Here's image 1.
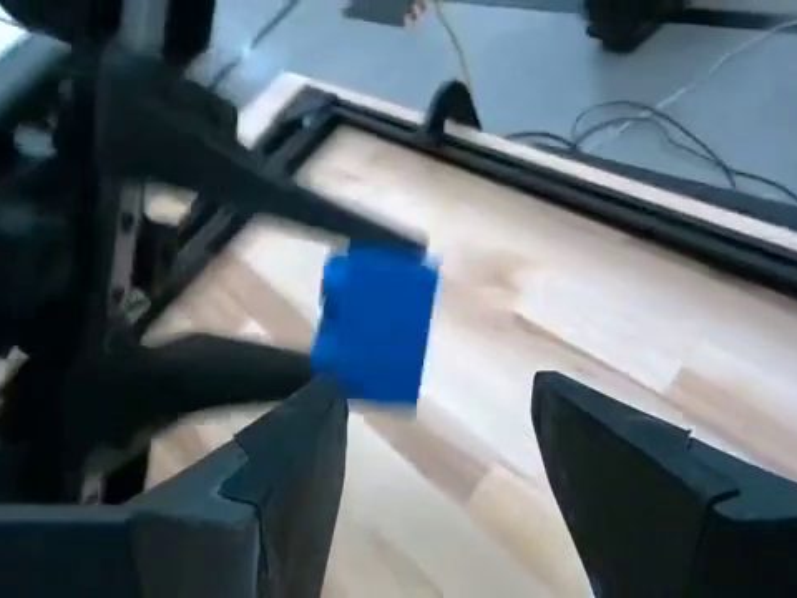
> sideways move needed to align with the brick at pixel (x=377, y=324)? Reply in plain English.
I'd say 0.015 m to the left.
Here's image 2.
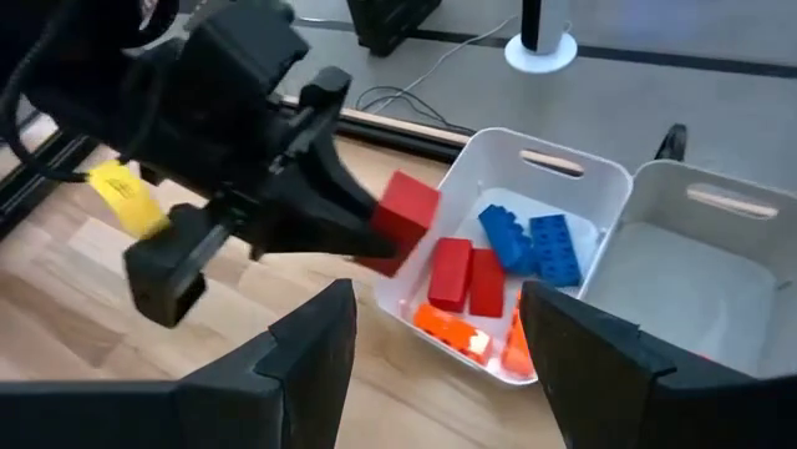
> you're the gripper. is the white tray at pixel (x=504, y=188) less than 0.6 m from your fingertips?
yes
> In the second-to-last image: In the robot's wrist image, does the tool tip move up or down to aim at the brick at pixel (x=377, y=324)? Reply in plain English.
Camera frame says up.
